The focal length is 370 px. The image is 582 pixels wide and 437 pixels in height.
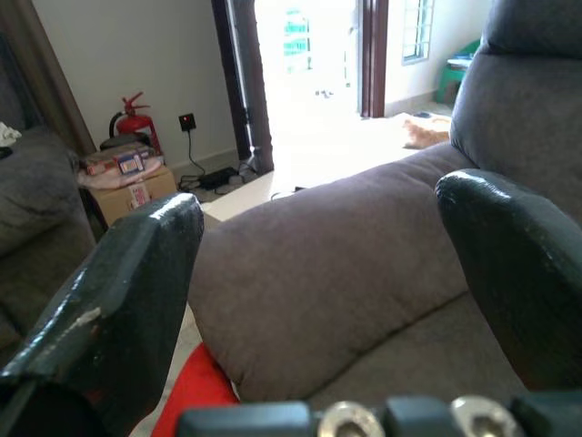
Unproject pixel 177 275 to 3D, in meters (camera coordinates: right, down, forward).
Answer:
(-0.025, 0.013, 0.080)

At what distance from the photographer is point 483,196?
0.08 m

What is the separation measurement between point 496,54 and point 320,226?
19.41 inches

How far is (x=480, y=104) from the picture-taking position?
681 mm

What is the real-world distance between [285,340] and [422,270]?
0.24m

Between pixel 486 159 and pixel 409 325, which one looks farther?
pixel 486 159

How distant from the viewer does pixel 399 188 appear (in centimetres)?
62.4

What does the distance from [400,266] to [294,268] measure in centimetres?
16.3

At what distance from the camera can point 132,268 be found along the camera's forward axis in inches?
2.43

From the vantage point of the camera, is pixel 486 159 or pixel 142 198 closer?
pixel 486 159

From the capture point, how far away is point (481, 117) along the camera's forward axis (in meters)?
0.68

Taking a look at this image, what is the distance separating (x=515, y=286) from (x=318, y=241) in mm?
452

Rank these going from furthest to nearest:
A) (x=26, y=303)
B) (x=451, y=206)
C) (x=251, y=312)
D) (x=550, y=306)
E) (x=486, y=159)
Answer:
(x=26, y=303) → (x=486, y=159) → (x=251, y=312) → (x=451, y=206) → (x=550, y=306)

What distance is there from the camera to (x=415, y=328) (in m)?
0.53

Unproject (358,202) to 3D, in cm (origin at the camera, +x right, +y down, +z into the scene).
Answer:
(11.1, -2.0, 58.7)

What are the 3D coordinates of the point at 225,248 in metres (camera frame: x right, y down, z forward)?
(-0.090, 0.048, 0.514)

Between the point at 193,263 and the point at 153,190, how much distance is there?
1097 millimetres

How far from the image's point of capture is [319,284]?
488 millimetres

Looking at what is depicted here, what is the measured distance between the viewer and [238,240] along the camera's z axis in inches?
20.57

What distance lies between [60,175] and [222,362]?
2.175ft

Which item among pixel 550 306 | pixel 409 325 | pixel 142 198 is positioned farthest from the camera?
pixel 142 198

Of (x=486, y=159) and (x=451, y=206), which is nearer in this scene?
(x=451, y=206)

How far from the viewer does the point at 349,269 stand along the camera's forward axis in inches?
20.00
